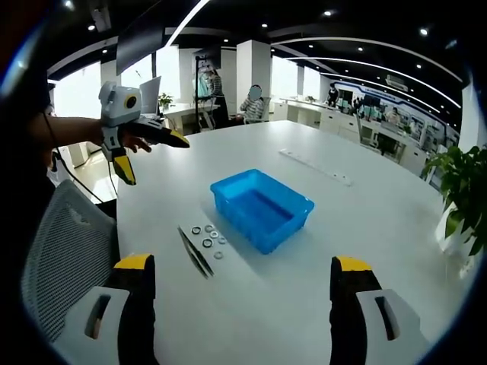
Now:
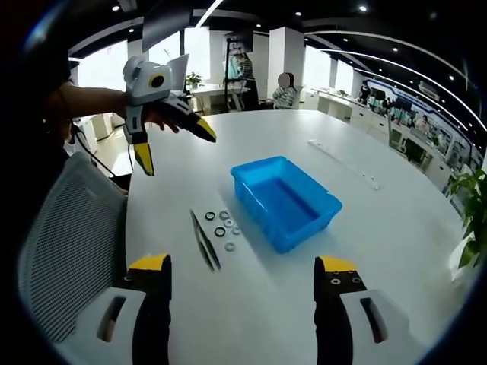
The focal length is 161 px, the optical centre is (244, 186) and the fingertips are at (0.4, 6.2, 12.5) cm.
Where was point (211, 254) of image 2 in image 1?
[202, 264]
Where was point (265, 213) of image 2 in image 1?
[245, 221]
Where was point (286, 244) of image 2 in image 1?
[268, 245]
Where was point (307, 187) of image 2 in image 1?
[281, 194]
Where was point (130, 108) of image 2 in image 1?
[107, 129]
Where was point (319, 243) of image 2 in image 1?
[298, 240]
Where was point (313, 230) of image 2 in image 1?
[291, 229]
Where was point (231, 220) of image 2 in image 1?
[216, 231]
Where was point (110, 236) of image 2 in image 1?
[105, 260]
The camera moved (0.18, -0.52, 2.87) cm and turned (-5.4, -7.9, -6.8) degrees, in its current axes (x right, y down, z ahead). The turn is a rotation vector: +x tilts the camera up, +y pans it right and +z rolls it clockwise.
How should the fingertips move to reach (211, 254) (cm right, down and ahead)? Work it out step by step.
Same point in image 1: (202, 264)
Lens distortion: too large to triangulate
Estimated depth: about 20.8 cm
Right of the camera: about -4.7 cm
Down from the camera: about 9.7 cm
From the fingertips = (right, down, depth) - fingertips = (-4.7, 9.7, 20.8) - (0.4, 6.2, 12.5) = (-5.1, 3.5, 8.3) cm
Would the fingertips close on that exact spot? no
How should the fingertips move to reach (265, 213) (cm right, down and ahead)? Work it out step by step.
Same point in image 1: (245, 221)
Lens distortion: small
Corrected for the turn = (245, 221) rotated by (5.4, 7.9, 6.8) degrees = (264, 207)
Shift in y = 207 - 213 = -6 px, too small to triangulate
Estimated depth: about 21.7 cm
Right of the camera = (x - centre x) * depth / focal length = (265 - 244) * 21.7 / 161 = 2.8 cm
Down from the camera = (y - centre y) * depth / focal length = (213 - 186) * 21.7 / 161 = 3.6 cm
From the fingertips = (right, down, depth) - fingertips = (2.8, 3.6, 21.7) - (0.4, 6.2, 12.5) = (2.4, -2.6, 9.2) cm
Would the fingertips close on that exact spot? no
